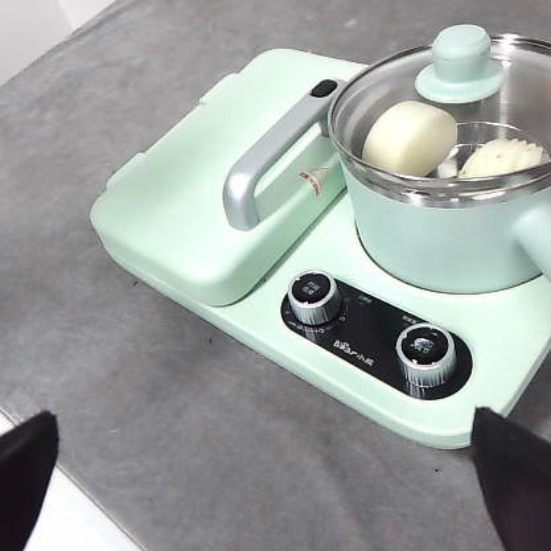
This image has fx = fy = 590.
fingertip distance (the ribbed bun at column 501, row 160): 294 mm
the smooth bun at column 408, row 135 fingertip range: 314 mm
